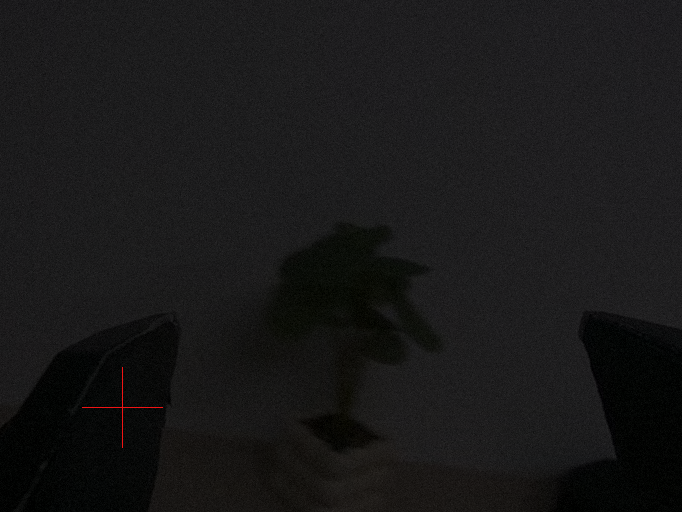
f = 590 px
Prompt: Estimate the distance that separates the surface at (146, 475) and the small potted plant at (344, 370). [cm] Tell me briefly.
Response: Close to 48.9 cm.

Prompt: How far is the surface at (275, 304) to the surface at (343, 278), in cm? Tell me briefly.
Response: approx 7.0 cm

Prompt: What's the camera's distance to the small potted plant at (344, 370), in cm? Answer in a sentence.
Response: It's about 56.5 cm away.

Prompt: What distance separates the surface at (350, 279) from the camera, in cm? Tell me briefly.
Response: Roughly 50.8 cm.

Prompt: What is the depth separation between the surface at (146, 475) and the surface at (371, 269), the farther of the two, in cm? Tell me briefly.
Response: 46.2 cm behind.

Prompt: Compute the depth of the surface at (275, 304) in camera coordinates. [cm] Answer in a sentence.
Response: It's roughly 52.7 cm from the lens.

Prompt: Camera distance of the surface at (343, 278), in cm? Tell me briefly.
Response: 50.5 cm or so.

